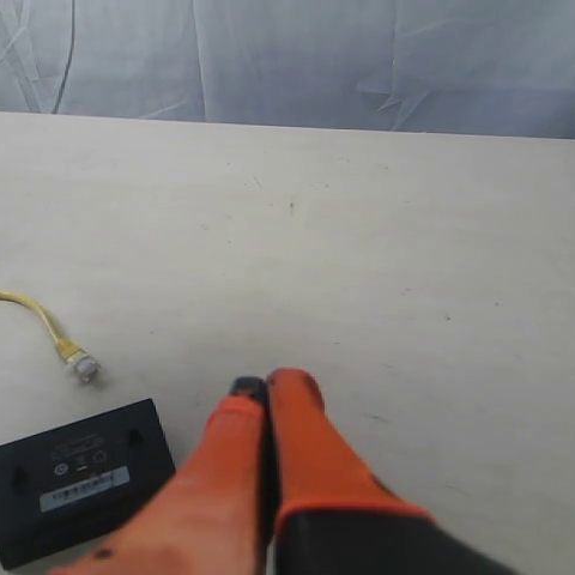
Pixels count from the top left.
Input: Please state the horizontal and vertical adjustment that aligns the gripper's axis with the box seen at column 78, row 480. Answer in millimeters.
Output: In the gripper's own frame, pointing the fingers straight at the box seen at column 78, row 480 calls for a shift of 87 millimeters to the left and 121 millimeters down.
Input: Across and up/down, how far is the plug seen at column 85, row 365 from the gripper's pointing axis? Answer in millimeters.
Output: Aligning the claw with the plug seen at column 85, row 365 in the gripper's own frame takes 109 millimeters to the left and 115 millimeters down.
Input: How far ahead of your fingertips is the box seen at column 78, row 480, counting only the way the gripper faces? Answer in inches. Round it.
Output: 5 inches more.
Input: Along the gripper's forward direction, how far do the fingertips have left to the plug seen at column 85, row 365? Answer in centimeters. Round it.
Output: About 22 centimeters.
